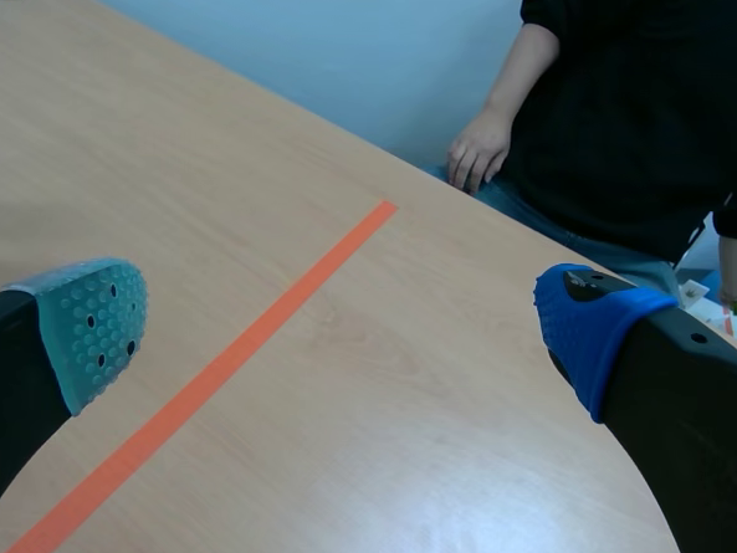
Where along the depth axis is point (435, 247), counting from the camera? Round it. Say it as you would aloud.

fifty-four centimetres

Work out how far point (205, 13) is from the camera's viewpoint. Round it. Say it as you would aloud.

ninety-three centimetres

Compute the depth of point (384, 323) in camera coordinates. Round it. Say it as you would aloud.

forty-five centimetres

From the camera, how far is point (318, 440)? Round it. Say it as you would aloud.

thirty-six centimetres

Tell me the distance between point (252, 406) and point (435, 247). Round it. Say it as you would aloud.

twenty-seven centimetres

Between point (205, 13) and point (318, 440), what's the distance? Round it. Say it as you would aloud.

eighty-eight centimetres

